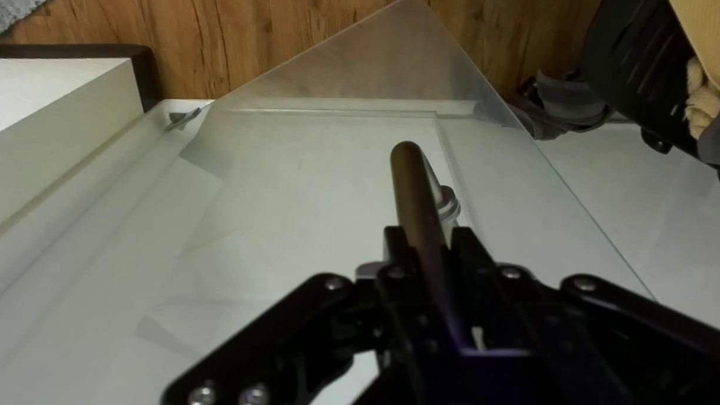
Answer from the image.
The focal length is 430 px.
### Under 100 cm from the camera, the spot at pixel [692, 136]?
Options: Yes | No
Yes

